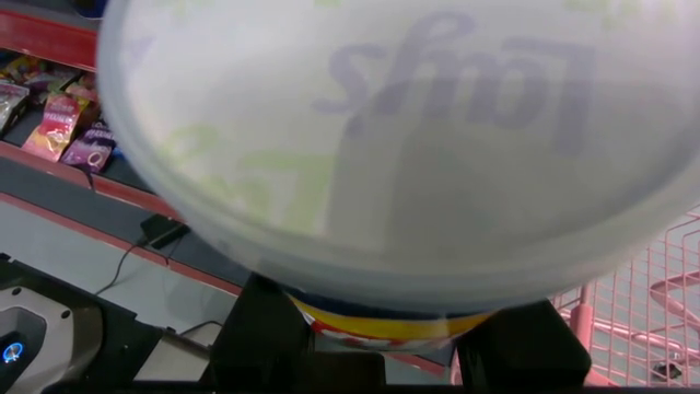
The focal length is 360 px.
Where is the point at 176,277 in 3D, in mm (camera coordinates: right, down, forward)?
(-553, 263, 1160)

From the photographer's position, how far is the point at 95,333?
0.323m

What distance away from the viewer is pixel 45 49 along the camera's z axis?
0.369 m

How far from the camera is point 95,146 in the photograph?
2.623ft

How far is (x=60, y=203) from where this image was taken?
3.963 feet

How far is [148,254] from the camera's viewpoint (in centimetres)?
112.9

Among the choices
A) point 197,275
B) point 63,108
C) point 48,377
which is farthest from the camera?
point 197,275

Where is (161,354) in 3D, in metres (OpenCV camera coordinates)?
(-0.152, 0.129, 0.291)

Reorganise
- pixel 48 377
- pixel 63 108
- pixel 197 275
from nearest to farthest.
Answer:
pixel 48 377, pixel 63 108, pixel 197 275

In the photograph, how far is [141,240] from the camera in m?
1.128

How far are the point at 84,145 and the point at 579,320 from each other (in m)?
0.975

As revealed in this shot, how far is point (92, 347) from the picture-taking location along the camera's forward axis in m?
0.314

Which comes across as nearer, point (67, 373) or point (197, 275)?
point (67, 373)

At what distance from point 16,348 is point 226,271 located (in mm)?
798

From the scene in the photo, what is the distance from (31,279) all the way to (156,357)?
0.170 m

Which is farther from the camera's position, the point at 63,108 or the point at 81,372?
the point at 63,108

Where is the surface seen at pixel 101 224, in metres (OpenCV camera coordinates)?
(-0.803, 0.093, 1.165)

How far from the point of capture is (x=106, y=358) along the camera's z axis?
315mm

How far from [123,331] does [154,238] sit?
874 millimetres

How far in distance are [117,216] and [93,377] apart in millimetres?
1015

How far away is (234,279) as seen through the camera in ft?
3.567

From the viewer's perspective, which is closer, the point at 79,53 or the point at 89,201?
the point at 79,53

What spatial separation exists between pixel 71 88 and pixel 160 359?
0.877 m
